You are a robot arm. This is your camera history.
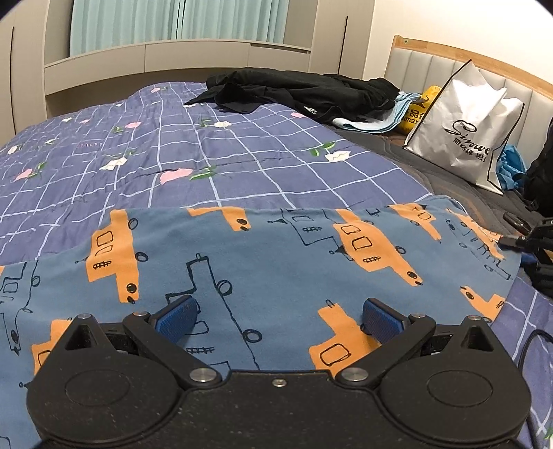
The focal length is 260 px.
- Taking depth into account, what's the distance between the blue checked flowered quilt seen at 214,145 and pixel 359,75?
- 202.0 cm
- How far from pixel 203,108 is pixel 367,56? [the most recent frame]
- 184.1 cm
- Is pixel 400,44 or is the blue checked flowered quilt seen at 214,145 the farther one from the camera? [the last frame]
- pixel 400,44
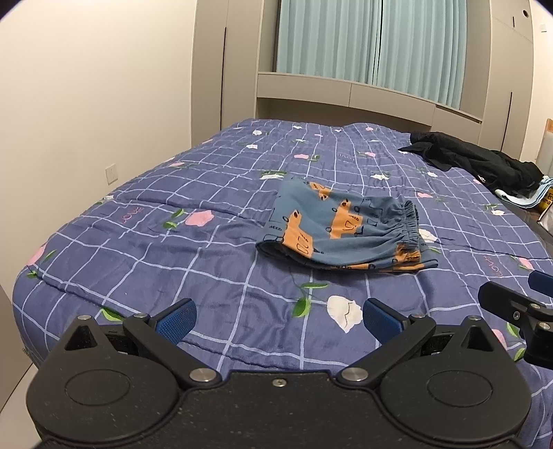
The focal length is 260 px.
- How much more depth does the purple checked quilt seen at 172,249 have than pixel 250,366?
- 11.1 cm
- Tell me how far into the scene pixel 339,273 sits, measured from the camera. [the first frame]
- 18.1 cm
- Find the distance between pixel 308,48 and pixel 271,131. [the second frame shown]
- 152.3 cm
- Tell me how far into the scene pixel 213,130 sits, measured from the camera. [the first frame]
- 45.4 cm
